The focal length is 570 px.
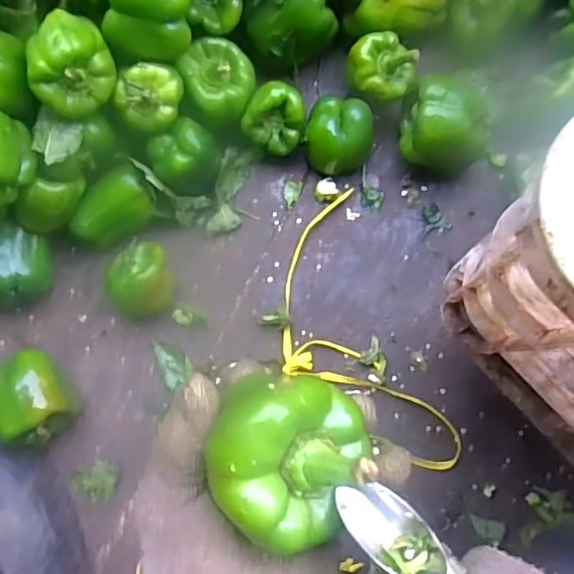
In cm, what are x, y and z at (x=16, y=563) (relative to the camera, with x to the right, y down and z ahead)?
(-24.0, 24.6, 51.0)

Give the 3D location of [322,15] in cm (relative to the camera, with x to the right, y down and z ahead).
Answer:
(3.5, -26.3, 55.5)

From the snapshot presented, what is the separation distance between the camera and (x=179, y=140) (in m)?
0.542

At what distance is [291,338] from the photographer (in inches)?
23.07

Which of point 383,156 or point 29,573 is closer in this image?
point 29,573

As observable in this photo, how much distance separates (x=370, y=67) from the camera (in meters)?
0.545

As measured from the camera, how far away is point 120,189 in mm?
573

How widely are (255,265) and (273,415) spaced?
15.20 inches

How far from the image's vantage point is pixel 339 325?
58.9 cm

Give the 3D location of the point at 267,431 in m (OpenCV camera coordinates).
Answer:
(-0.008, 0.057, 0.226)

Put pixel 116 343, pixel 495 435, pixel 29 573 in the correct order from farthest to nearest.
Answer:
pixel 116 343, pixel 495 435, pixel 29 573

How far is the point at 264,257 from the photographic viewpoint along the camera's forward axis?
60.6 cm

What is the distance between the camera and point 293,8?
1.776 ft

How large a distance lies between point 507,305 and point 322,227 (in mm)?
334

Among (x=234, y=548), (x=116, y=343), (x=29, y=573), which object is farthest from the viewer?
(x=116, y=343)

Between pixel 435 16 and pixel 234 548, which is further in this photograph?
pixel 435 16

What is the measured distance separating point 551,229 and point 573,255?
0.010m

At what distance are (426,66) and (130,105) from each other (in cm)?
32.2

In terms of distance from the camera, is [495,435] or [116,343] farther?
[116,343]

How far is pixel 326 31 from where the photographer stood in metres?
0.575

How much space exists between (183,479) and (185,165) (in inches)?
14.40

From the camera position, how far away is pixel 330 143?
21.86 inches

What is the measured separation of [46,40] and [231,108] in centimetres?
17.9
